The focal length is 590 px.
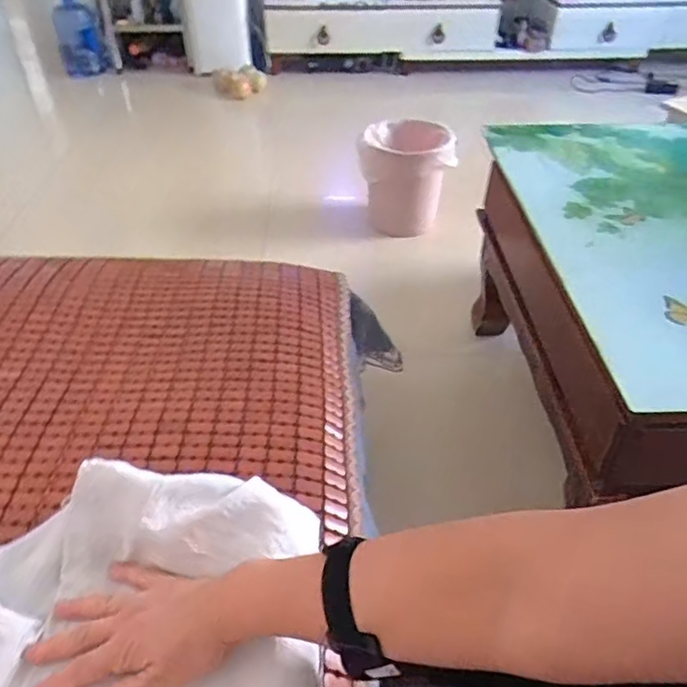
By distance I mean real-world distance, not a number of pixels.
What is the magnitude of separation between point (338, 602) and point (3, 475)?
0.396 meters

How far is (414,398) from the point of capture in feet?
3.768

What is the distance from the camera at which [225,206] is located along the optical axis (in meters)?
1.816

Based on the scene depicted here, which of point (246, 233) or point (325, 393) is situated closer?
point (325, 393)

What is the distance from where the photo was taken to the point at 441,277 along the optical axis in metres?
1.655

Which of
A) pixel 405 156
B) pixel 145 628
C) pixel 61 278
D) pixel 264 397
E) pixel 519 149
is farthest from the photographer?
pixel 405 156

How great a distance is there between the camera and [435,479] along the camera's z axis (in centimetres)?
112.9

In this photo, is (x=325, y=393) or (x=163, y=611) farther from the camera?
(x=325, y=393)

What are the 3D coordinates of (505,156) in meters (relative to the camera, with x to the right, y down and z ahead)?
(0.304, -0.349, 1.107)

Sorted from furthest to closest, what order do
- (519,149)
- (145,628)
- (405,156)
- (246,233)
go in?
(246,233)
(405,156)
(519,149)
(145,628)

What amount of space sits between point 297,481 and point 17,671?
278 mm

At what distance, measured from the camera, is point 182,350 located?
0.766 m

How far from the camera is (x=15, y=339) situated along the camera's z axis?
752 mm

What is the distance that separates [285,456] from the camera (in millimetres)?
627

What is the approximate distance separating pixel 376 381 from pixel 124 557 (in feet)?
2.298

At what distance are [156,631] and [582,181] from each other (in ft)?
3.102

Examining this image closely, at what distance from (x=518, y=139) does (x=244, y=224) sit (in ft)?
3.136

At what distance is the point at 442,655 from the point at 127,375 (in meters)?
0.512

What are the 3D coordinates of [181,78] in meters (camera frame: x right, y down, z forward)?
(-0.728, -1.188, 2.653)

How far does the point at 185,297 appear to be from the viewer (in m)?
0.848

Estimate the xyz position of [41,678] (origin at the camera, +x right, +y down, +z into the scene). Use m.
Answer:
(-0.223, 0.248, 0.438)

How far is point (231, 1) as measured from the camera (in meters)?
2.538

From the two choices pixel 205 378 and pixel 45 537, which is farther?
pixel 205 378
